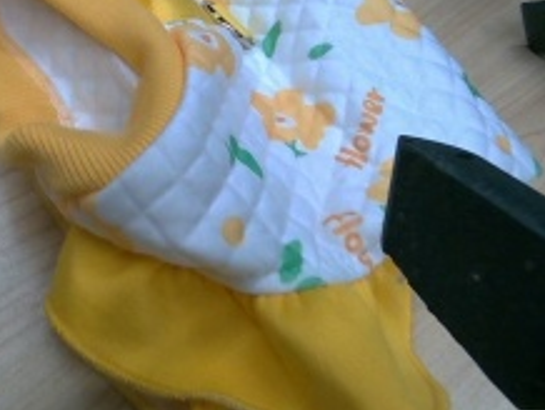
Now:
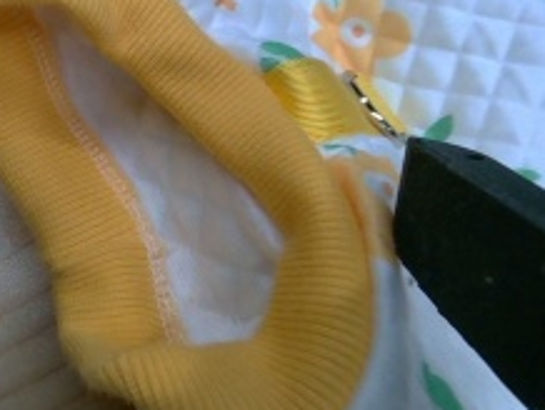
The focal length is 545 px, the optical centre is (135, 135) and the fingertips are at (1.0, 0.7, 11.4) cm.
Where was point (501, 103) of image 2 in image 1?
[308, 5]
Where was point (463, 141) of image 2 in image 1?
[287, 35]
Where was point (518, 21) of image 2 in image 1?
out of view
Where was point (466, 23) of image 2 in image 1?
out of view
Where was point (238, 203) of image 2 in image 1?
[114, 68]
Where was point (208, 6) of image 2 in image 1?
out of view
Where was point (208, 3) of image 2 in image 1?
out of view
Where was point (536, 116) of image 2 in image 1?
[331, 9]
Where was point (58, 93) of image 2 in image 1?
out of view
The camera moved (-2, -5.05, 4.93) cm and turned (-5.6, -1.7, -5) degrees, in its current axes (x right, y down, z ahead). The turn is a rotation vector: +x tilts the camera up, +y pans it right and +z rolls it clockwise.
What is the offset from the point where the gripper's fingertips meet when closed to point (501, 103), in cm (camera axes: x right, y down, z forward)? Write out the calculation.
Same point in image 1: (308, 5)
Lens distortion: small
Without the rotation = (308, 5) rotated by (5.6, 1.7, 5) degrees = (345, -37)
Disparity in x = 345 - 501 = -156 px
Pixels from centre = 345 - 135 = 210 px
Depth = (focal length · move right - pixels from centre · move ahead) / disparity = (545 · (-2) - 210 · 4.93) / (-156) = (-1090 - 1035.3) / (-156) = -2125.3 / (-156) = 13.6 cm
Right of the camera = (x - centre x) · depth / focal length = (501 - 135) · 13.6 / 545 = 9.1 cm
Down from the camera = (y - centre y) · depth / focal length = (103 - 135) · 13.6 / 545 = -0.8 cm
Offset = (right, down, depth) - fingertips = (9.1, -0.8, 13.6) - (1.0, 0.7, 11.4) = (8.1, -1.5, 2.2) cm
Between the fingers? no
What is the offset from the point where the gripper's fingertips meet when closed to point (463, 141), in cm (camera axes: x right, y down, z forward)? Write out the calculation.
Same point in image 1: (287, 35)
Lens distortion: small
Without the rotation = (287, 35) rotated by (5.6, 1.7, 5) degrees = (319, -7)
Disparity in y = -7 - 141 = -148 px
Pixels from centre = -7 - 135 = -142 px
Depth = (focal length · move down - pixels from centre · move ahead) / disparity = (545 · (-5.05) - (-142) · 4.93) / (-148) = (-2752.25 - (-700.06)) / (-148) = -2052.19 / (-148) = 13.9 cm
Right of the camera = (x - centre x) · depth / focal length = (463 - 135) · 13.9 / 545 = 8.4 cm
Down from the camera = (y - centre y) · depth / focal length = (141 - 135) · 13.9 / 545 = 0.2 cm
Offset = (right, down, depth) - fingertips = (8.4, 0.2, 13.9) - (1.0, 0.7, 11.4) = (7.4, -0.5, 2.5) cm
Between the fingers? no
